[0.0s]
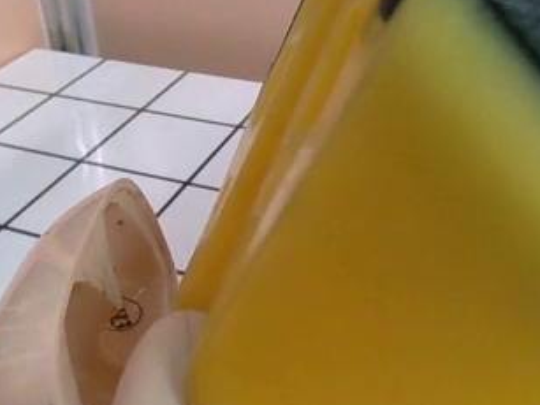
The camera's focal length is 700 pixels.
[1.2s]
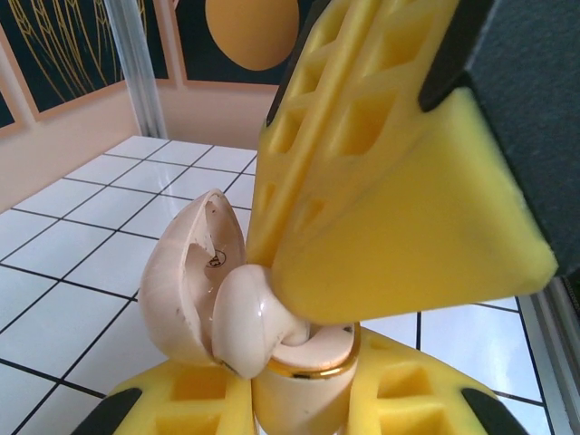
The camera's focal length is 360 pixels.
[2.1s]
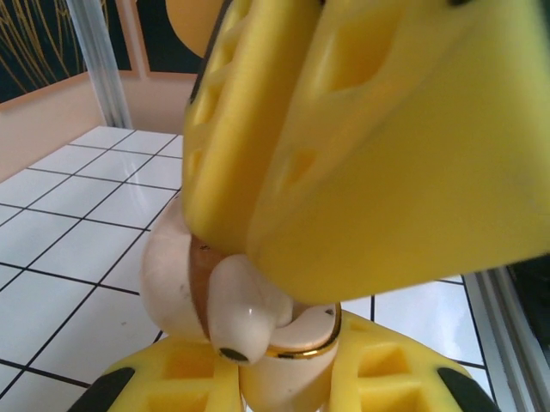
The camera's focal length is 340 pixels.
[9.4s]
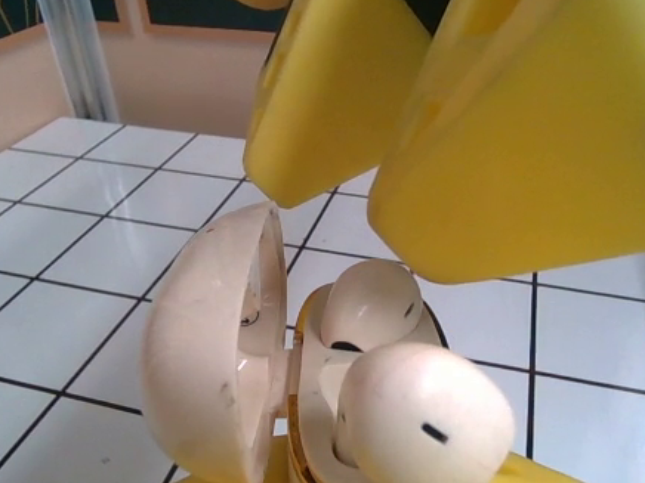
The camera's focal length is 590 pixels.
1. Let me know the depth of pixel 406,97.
~5.6 inches.
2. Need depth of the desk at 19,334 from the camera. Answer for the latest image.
~17.3 inches.
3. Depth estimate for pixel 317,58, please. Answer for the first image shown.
~2.5 inches.
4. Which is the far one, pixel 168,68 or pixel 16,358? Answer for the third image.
Pixel 168,68.
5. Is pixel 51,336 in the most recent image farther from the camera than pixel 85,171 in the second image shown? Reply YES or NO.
NO.
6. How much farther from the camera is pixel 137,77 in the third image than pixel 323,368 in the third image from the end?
26.3 inches.
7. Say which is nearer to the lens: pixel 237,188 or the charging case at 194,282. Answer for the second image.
The charging case at 194,282.
